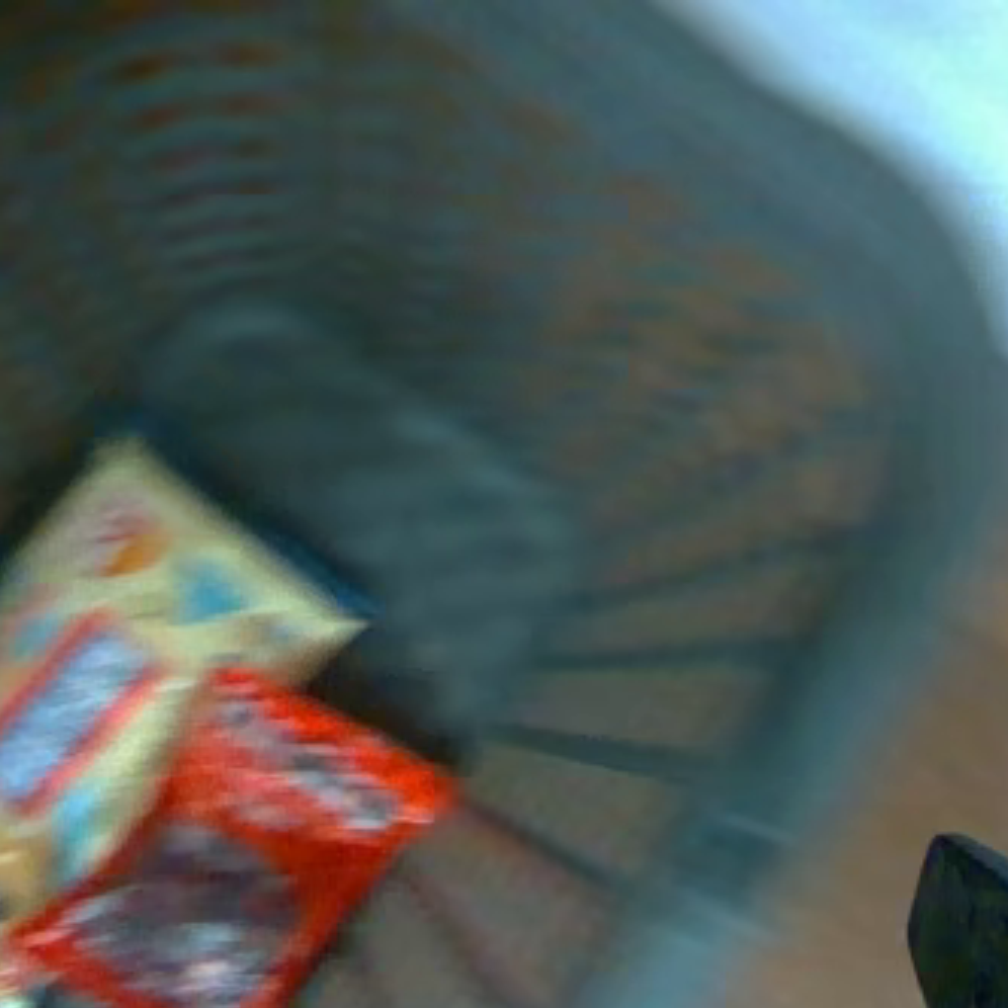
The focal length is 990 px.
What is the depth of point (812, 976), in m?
0.473
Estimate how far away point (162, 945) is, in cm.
39.9
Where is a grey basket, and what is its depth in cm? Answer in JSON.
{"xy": [538, 320], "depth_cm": 35.2}
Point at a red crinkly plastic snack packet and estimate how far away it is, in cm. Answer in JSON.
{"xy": [186, 936], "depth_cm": 40.0}
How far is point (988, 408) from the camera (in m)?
0.219
